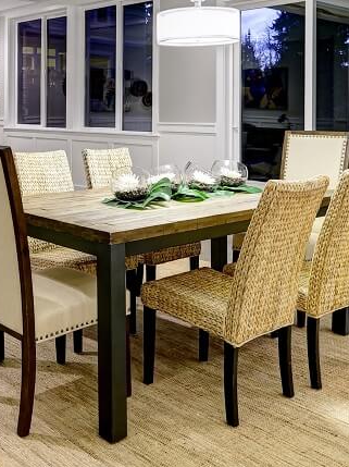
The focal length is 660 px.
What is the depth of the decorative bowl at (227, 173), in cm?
335.5
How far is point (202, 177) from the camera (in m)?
3.25
